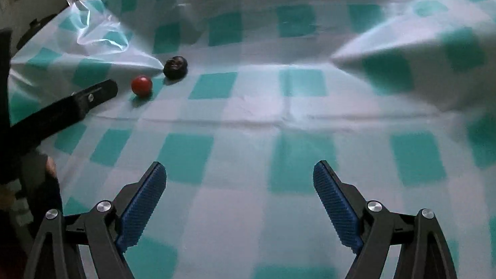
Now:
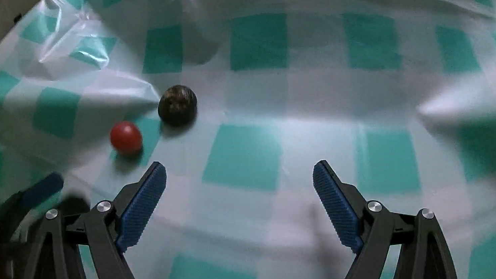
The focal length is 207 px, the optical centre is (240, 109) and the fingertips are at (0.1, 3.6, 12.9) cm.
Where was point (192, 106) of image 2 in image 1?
[184, 66]
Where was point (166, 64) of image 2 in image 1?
[169, 46]
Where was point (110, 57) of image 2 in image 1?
[130, 43]
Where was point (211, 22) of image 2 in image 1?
[198, 19]
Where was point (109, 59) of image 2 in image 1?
[129, 44]
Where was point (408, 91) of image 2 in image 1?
[322, 46]
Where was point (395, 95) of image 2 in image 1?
[312, 49]
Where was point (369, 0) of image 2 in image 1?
out of view
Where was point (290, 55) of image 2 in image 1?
[244, 34]
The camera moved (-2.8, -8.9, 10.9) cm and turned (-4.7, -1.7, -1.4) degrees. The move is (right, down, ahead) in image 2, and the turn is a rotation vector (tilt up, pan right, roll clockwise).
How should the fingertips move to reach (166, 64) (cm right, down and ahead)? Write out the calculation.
In image 1: (169, 46)
Lens distortion: too large to triangulate
Depth: about 22.2 cm
Right of the camera: about -8.5 cm
Down from the camera: about -5.1 cm
From the fingertips = (right, down, depth) - fingertips = (-8.5, -5.1, 22.2) - (0.1, 3.6, 12.9) = (-8.6, -8.7, 9.3) cm
Between the fingers? no
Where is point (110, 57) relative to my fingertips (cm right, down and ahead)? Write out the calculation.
In image 1: (130, 43)
Lens distortion: too large to triangulate
Depth: about 22.9 cm
Right of the camera: about -17.3 cm
Down from the camera: about -6.8 cm
From the fingertips = (right, down, depth) - fingertips = (-17.3, -6.8, 22.9) - (0.1, 3.6, 12.9) = (-17.4, -10.4, 10.0) cm
Between the fingers? no
